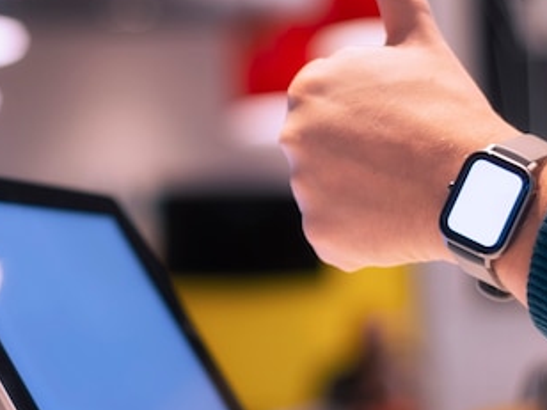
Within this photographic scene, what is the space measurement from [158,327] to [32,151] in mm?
7809

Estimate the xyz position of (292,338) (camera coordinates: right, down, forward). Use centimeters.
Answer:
(12, 89, 1042)

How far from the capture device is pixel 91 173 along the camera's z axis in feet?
30.0

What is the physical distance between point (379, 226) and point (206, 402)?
0.37 metres

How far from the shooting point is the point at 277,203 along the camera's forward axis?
10250 millimetres

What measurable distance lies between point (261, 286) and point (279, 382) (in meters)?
0.65

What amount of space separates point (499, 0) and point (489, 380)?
1047mm

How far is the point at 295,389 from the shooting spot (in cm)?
1044

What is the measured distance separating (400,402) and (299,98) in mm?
7193

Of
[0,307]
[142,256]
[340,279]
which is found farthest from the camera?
[340,279]

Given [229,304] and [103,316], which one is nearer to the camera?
[103,316]

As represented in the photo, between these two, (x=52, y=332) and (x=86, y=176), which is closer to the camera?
(x=52, y=332)

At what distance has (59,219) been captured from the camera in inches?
54.9

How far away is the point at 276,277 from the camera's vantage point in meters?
10.4

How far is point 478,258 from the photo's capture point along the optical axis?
102cm

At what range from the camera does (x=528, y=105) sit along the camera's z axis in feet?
13.9

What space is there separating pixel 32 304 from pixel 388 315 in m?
9.49

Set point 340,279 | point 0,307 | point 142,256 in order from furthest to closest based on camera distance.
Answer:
point 340,279, point 142,256, point 0,307

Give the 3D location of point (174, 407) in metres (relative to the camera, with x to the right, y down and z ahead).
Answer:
(-0.09, 0.18, 1.36)

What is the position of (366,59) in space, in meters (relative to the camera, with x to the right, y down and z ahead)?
(0.07, -0.11, 1.13)

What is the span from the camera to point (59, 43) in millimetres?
9171

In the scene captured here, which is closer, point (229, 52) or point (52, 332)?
point (52, 332)

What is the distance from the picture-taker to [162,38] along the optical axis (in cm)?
942
